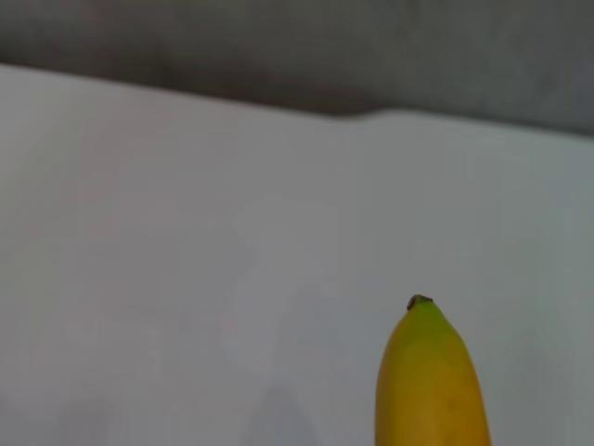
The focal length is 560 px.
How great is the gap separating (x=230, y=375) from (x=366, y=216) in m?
0.14

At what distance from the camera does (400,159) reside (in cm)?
42.1

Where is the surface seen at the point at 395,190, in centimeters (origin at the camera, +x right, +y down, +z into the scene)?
(6.6, -2.4, 39.9)

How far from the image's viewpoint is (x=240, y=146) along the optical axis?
0.42 m

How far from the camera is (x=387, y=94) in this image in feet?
1.50

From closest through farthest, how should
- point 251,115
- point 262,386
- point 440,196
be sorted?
1. point 262,386
2. point 440,196
3. point 251,115

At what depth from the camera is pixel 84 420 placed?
0.28 metres

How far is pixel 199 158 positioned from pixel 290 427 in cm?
21.2

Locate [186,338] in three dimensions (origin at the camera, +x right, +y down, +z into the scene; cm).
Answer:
(-6.5, 6.3, 31.2)

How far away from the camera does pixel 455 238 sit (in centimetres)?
37.0

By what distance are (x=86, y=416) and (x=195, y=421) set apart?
54 millimetres

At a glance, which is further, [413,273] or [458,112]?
[458,112]

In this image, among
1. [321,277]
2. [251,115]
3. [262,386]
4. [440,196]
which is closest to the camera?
[262,386]

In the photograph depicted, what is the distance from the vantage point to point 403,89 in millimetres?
450

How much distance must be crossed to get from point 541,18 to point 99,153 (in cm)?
32.7

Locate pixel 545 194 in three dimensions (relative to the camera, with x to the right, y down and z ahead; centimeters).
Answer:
(17.1, -2.1, 40.1)

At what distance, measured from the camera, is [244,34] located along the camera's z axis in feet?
1.46

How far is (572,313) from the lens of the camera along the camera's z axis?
0.33m

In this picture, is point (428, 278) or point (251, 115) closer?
point (428, 278)

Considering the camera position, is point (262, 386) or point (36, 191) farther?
point (36, 191)

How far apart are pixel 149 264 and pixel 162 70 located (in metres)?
0.21

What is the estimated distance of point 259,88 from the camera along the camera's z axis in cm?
47.7

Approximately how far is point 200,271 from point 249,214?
0.183 feet
